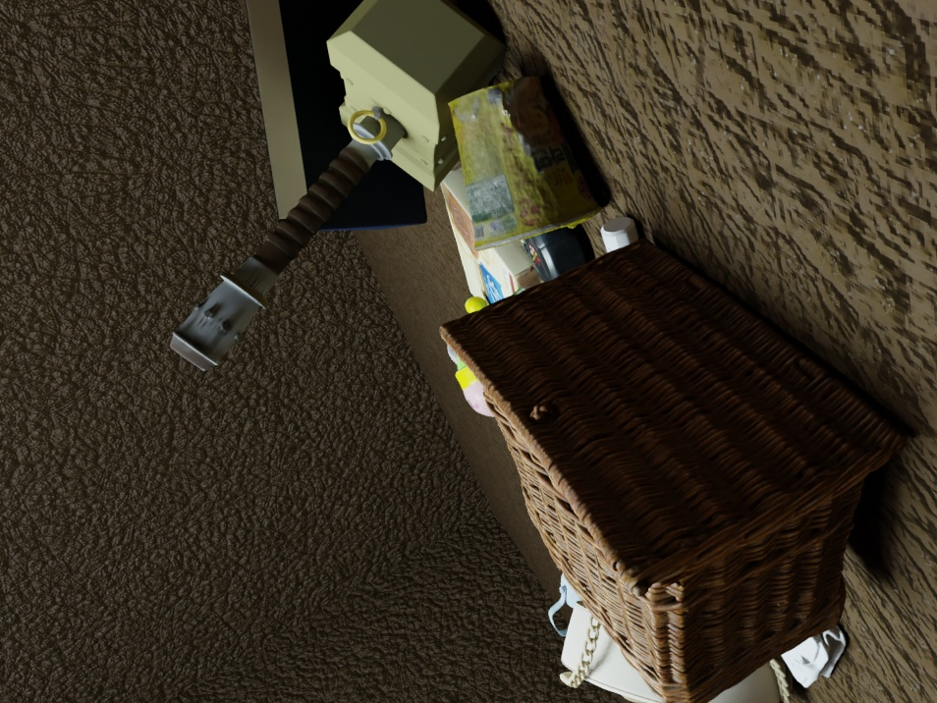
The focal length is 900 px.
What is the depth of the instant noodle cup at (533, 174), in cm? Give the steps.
Edge pixels: (493, 85), (539, 234)
True span ≈ 11.5 cm
Span in the image = √((539 - 493)² + (234 - 85)²) = 156 px
Distance = focal length · true span / span in the image = 900 · 11.5 / 156 = 66.3 cm
